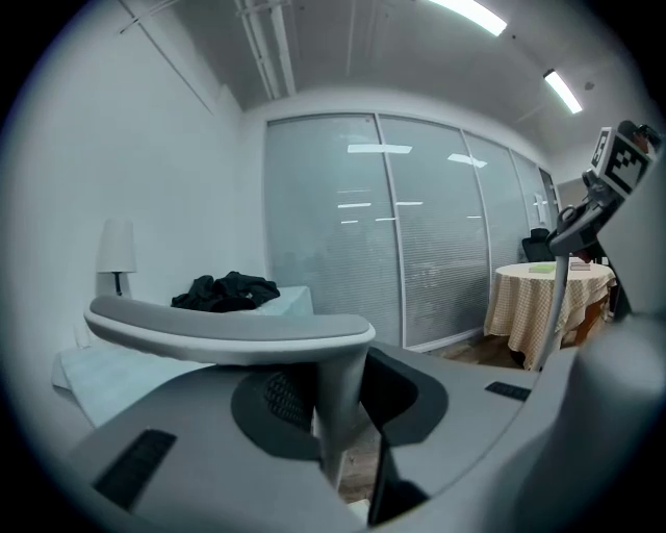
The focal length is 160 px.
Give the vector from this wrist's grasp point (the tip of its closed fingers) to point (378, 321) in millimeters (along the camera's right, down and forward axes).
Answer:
(349, 402, 1112)

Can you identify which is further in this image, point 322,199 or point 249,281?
point 322,199

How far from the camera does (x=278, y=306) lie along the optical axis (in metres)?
0.644

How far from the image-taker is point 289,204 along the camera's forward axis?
116.0cm

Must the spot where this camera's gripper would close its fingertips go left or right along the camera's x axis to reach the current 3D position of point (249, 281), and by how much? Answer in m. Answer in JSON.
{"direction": "left", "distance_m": 0.450}

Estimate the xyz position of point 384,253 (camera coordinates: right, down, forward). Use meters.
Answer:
(0.393, -0.097, 1.203)

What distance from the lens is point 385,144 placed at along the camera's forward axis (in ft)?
3.829

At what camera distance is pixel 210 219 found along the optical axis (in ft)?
2.760

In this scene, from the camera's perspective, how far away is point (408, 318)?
1.227 metres

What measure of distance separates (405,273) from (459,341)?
95.2 cm

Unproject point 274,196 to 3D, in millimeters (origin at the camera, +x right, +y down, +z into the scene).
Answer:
(-484, -557, 1151)

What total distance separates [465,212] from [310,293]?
1.618 meters

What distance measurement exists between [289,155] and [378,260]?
1.150 m

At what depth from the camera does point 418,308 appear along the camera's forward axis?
1228 mm

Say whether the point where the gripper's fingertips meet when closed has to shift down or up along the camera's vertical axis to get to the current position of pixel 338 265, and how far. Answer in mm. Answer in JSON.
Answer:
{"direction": "up", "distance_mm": 51}

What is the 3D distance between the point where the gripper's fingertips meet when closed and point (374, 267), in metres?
1.135

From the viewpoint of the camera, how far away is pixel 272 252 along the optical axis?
3.832 ft

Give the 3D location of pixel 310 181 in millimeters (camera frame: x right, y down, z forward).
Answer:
(-192, -674, 1160)

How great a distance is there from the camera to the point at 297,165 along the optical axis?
1.149 m

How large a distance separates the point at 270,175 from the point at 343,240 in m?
0.826

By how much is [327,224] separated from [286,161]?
652 millimetres

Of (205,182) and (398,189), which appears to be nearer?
(205,182)

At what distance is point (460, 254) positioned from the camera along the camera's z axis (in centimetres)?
122.5

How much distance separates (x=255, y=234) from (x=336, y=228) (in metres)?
0.633

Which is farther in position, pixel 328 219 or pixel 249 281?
pixel 328 219
